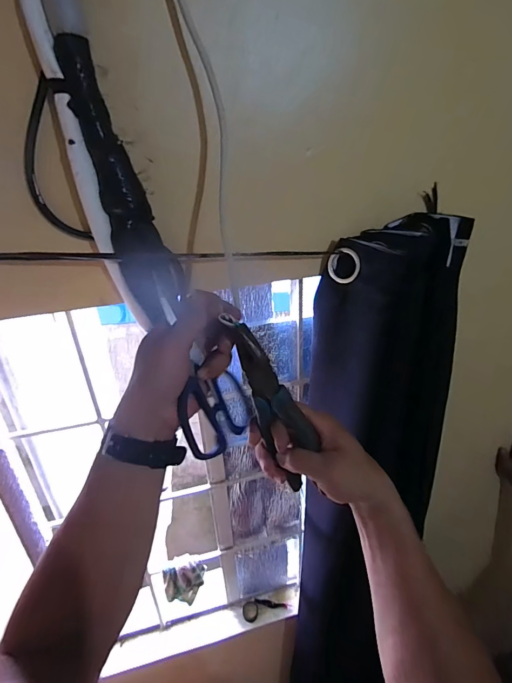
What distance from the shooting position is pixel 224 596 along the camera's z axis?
106.1cm

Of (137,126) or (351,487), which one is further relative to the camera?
(137,126)

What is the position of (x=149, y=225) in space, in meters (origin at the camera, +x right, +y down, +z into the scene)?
(-0.137, -0.149, 0.481)

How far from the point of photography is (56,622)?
314 millimetres

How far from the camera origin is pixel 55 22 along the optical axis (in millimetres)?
375

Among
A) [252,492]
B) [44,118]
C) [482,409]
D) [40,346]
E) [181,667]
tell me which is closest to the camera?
[44,118]

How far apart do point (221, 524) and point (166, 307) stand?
2.432 feet

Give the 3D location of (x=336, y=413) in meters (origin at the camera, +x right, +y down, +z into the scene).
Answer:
(0.135, 0.121, 0.633)

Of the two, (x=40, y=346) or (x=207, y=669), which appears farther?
(x=207, y=669)

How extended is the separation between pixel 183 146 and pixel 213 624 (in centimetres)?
115.9

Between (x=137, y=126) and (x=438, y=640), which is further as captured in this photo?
(x=137, y=126)

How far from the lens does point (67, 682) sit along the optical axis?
0.300m

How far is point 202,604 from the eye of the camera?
104.6cm

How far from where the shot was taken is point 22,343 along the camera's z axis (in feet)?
2.514

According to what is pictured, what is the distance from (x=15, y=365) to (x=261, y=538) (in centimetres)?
72.2

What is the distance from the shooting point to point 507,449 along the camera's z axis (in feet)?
3.151

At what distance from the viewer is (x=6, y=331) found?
740 mm

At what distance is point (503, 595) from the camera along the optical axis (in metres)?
1.590

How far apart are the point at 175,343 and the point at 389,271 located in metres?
0.343

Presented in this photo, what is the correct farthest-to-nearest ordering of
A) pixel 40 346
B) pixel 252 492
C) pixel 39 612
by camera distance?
pixel 252 492 → pixel 40 346 → pixel 39 612

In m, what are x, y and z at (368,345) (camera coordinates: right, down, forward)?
(0.176, 0.006, 0.587)

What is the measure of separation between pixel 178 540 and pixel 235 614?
1.334m

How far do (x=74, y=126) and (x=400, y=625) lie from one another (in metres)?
0.601
